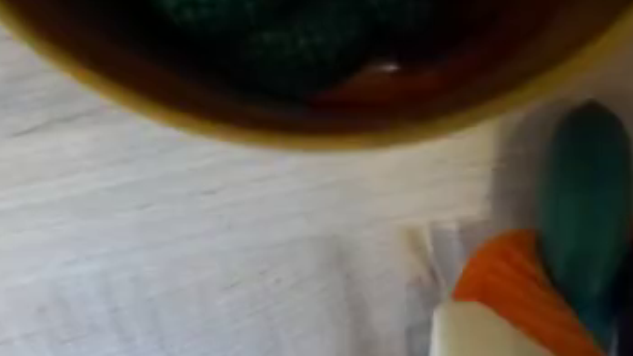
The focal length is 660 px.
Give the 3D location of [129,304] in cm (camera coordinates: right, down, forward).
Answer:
(-5.9, 4.1, 21.9)

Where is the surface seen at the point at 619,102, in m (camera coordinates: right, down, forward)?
(0.091, -0.023, 0.192)

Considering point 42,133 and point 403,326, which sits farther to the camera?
point 42,133

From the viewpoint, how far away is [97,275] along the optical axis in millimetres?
221

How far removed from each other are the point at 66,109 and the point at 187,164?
0.041 m

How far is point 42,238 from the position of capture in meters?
0.224

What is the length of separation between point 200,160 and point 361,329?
0.073 meters

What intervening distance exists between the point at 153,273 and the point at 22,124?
0.200ft

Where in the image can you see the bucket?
(202, 100)

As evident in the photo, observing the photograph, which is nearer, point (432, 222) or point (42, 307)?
point (432, 222)

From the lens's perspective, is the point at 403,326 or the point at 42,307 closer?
the point at 403,326

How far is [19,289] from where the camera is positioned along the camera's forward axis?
22.5cm

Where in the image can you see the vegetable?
[588,198]

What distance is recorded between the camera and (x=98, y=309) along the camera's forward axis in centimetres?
22.1

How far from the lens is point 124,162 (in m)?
0.219

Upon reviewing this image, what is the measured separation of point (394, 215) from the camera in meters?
0.206

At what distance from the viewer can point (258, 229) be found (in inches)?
8.43

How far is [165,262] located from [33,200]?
0.045 metres

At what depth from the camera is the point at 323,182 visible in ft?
0.685
